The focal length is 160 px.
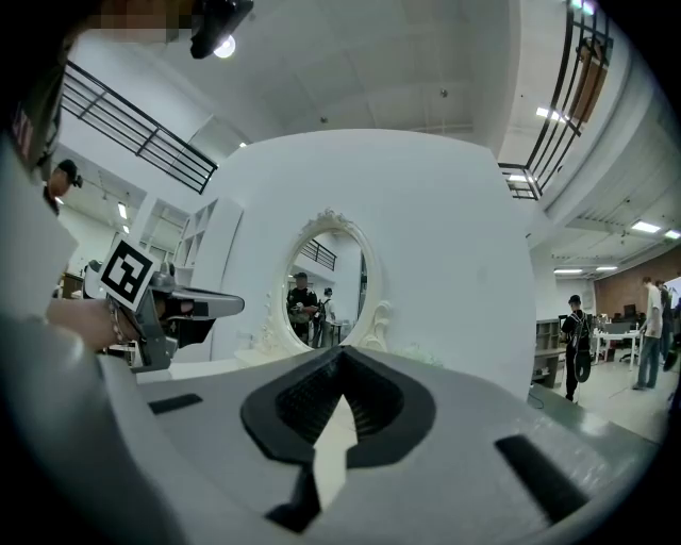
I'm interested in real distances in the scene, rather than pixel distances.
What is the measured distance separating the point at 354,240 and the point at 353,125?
5.05m

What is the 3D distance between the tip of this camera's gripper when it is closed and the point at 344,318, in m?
0.54

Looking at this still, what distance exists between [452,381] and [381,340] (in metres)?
0.53

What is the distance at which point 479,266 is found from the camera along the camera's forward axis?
490mm

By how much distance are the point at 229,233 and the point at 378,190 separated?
4.045 feet

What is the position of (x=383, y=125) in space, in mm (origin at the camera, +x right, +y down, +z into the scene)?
(1183, -4086, 3599)

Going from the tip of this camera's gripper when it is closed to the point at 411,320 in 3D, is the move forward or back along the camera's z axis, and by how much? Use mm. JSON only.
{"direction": "forward", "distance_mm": 428}

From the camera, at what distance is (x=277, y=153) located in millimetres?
1380

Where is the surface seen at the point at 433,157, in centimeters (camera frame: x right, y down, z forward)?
(48.8, -59.2, 68.5)

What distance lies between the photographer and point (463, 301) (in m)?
0.48

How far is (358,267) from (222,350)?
1125 millimetres

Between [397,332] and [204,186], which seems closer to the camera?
[397,332]

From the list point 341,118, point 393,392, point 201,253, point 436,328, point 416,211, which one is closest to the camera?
point 393,392

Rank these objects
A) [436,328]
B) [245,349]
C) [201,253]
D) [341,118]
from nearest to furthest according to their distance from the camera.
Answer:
[436,328] < [245,349] < [201,253] < [341,118]

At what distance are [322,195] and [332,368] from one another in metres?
0.94

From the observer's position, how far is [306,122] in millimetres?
3774

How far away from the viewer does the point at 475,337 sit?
0.43 metres

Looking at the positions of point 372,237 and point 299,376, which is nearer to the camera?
point 299,376

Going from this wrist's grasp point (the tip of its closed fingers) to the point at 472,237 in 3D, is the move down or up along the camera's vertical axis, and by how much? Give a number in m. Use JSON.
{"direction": "up", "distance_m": 0.171}

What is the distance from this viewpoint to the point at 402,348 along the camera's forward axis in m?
0.51

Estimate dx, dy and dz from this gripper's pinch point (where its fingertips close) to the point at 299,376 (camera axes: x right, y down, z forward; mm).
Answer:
(-14, 0, -39)

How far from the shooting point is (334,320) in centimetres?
63.3

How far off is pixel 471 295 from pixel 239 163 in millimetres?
2890

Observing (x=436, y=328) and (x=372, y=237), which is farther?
(x=372, y=237)

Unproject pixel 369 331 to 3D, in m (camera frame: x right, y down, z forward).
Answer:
(0.101, 0.235, 0.558)

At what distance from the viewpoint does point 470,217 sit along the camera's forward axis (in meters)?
0.55

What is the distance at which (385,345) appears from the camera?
0.54 m
